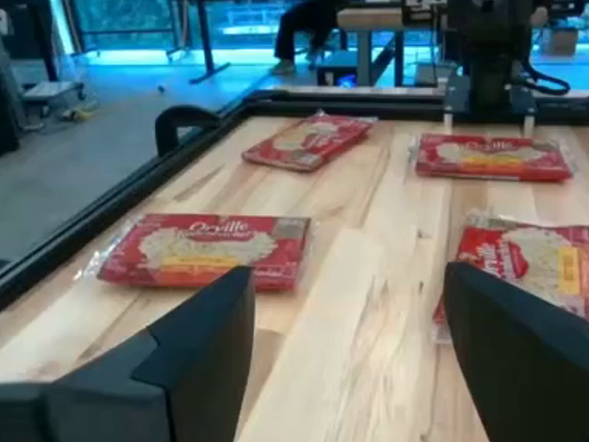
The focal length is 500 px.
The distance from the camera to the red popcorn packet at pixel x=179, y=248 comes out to 42.4 centimetres.
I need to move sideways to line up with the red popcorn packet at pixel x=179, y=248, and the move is 11.5 centimetres left.
